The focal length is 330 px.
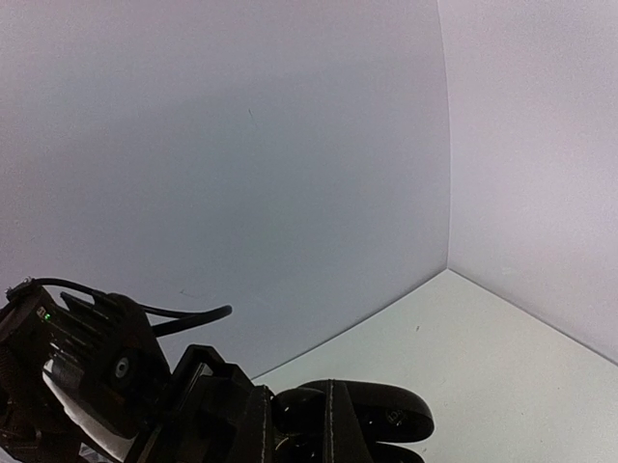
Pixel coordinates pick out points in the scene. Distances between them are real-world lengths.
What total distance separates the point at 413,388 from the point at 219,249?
384mm

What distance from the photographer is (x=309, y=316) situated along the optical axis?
1.912 feet

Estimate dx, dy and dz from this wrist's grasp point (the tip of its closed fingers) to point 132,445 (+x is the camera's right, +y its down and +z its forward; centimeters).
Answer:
(-7.8, 4.7, 2.5)

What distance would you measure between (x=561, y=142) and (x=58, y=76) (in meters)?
0.714

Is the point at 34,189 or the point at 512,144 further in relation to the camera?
the point at 512,144

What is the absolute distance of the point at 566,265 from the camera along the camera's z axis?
473 mm

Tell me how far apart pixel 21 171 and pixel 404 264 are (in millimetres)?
677

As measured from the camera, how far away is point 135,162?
1.191ft

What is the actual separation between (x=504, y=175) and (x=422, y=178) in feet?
0.538

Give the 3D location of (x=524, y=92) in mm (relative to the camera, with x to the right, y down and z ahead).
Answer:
(373, -235, 436)

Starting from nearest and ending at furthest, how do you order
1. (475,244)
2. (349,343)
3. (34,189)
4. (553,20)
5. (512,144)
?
(34,189) < (553,20) < (512,144) < (349,343) < (475,244)

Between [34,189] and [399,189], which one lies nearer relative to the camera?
[34,189]

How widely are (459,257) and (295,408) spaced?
745 millimetres

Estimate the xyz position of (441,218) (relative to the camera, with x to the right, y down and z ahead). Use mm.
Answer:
(306, -30, 686)

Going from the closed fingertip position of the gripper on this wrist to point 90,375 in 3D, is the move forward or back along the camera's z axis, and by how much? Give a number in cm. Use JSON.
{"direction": "back", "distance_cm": 2.2}

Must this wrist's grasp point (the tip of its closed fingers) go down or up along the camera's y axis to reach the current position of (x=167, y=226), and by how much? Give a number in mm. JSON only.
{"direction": "up", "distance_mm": 60}

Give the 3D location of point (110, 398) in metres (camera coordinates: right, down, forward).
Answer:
(-0.059, 0.051, 0.081)

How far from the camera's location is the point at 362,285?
0.625 metres

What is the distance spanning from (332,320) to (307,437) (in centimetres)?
56.4

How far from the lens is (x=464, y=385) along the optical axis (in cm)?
46.7

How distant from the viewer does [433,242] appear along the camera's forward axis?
0.698 metres

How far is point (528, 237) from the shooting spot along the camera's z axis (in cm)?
53.5

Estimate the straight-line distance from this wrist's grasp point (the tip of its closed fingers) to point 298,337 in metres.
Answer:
0.512

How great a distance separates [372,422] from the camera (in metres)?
0.098

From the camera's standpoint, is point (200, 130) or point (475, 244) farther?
point (475, 244)

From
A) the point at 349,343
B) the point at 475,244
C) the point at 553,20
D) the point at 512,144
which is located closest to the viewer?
the point at 553,20

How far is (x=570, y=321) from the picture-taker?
488 mm
